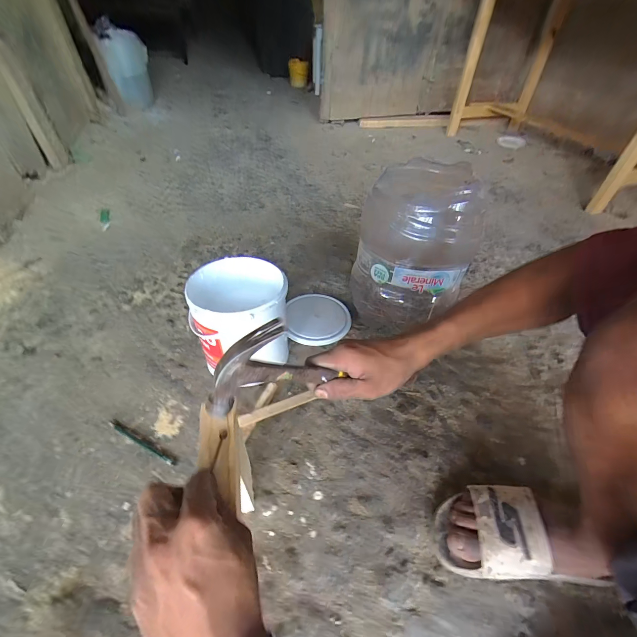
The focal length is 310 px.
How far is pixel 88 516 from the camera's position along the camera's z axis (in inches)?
17.50

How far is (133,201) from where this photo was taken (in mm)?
1099

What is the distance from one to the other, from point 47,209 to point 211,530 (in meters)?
1.269

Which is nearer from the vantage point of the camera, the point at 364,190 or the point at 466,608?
the point at 466,608

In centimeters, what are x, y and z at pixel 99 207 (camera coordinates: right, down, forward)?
(-77.4, -39.0, 108.0)

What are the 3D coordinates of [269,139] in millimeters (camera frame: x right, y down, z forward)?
(-295, -1071, 1834)

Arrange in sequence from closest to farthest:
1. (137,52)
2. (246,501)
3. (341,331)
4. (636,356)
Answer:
(636,356), (246,501), (341,331), (137,52)

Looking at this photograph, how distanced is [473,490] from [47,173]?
1.774 m

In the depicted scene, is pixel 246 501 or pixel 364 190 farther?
pixel 364 190

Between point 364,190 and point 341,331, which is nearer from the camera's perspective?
point 341,331

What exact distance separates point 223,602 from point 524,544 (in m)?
0.397

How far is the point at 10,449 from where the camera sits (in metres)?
0.500

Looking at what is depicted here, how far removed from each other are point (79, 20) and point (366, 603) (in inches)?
106.90

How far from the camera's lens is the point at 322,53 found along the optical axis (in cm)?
199.2

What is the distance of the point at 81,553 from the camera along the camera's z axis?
1.357 ft

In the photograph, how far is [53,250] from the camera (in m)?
0.870

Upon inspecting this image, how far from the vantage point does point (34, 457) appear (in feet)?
1.615

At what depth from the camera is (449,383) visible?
2.123 feet

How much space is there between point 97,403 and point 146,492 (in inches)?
17.31

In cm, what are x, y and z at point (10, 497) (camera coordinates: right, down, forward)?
(-45.8, 26.6, 45.5)

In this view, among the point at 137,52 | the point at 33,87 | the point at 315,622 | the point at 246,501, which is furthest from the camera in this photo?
the point at 137,52

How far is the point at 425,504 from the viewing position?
1.574 feet

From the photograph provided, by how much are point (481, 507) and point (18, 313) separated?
1.013 metres
